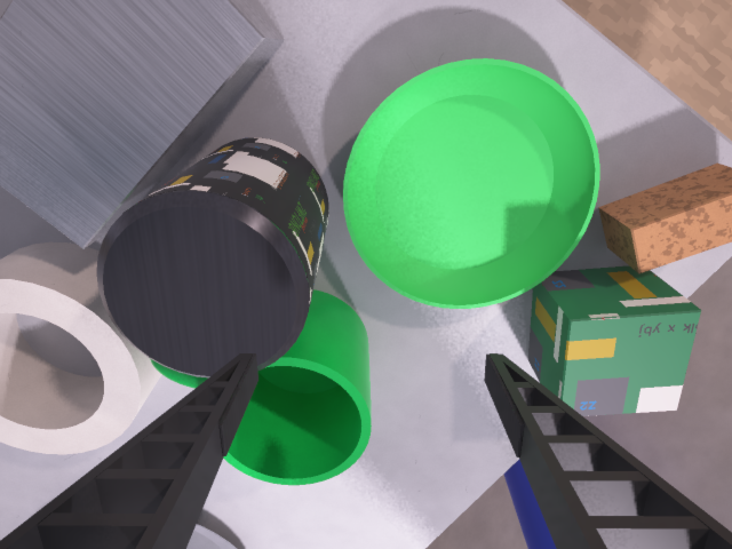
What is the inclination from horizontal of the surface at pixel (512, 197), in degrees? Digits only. 0
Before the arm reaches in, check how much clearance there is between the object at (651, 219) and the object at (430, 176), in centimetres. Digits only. 1.3
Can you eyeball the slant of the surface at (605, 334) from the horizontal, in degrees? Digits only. 0
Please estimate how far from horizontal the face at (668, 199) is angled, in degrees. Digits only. 90
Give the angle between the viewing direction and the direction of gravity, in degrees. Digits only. 25
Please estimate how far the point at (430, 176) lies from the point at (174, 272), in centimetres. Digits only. 14.4
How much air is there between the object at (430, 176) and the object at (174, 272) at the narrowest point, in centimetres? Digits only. 0.9
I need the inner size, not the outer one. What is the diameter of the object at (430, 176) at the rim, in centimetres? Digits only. 12.3
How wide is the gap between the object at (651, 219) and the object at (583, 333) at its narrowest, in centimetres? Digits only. 1.3
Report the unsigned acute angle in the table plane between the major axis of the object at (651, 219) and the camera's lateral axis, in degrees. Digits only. 23
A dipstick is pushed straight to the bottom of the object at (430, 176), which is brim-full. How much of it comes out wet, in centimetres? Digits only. 1.7
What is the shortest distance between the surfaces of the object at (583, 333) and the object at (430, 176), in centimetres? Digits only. 0.6
